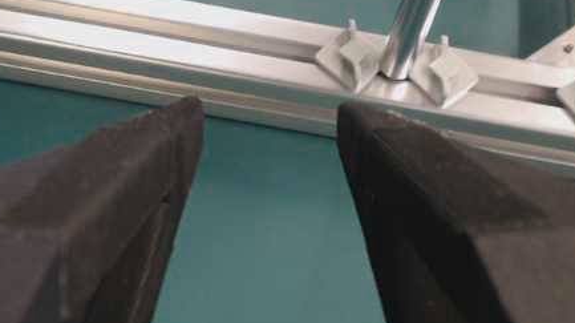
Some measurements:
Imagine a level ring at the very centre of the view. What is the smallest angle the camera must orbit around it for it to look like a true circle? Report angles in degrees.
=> 28 degrees
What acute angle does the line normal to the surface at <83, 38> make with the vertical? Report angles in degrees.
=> 6 degrees
